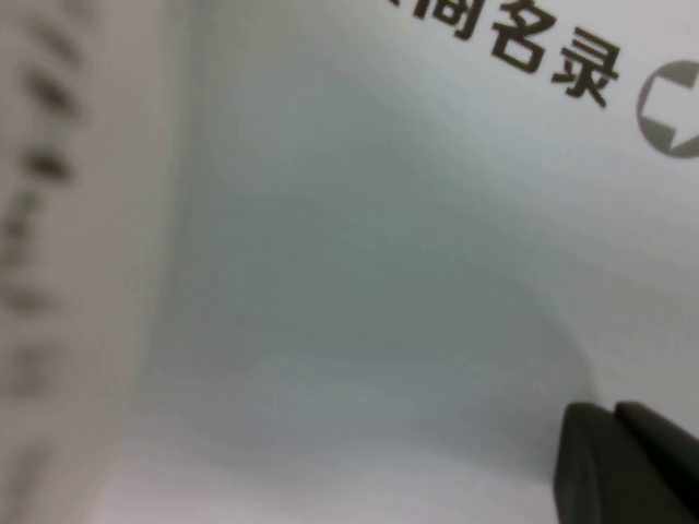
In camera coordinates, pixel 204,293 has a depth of 0.125 m.
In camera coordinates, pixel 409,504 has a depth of 0.122 m.
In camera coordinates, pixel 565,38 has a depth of 0.130 m.
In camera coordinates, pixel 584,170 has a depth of 0.128 m.
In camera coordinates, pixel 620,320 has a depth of 0.126 m.
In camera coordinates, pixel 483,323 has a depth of 0.125 m.
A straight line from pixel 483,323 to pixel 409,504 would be 0.036 m long.
